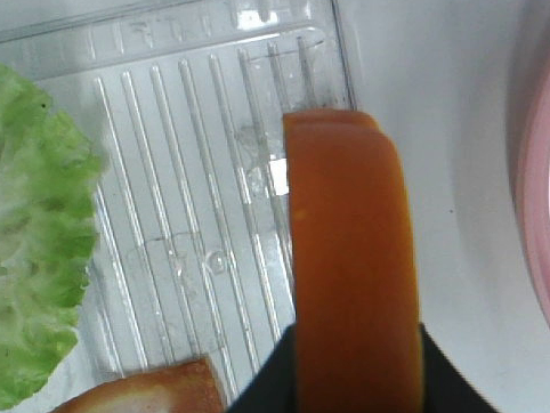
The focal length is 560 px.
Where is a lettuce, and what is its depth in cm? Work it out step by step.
Pixel: (43, 167)
Opposite edges: (44, 92), (44, 383)
Apparent size = 383 - 92 = 291 px
Real size: about 9.7 cm
Depth = focal length * real size / apparent size = 560 * 9.7 / 291 = 18.7 cm
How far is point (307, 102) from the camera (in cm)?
20.8
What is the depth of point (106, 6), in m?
0.204
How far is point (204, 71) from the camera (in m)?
0.207
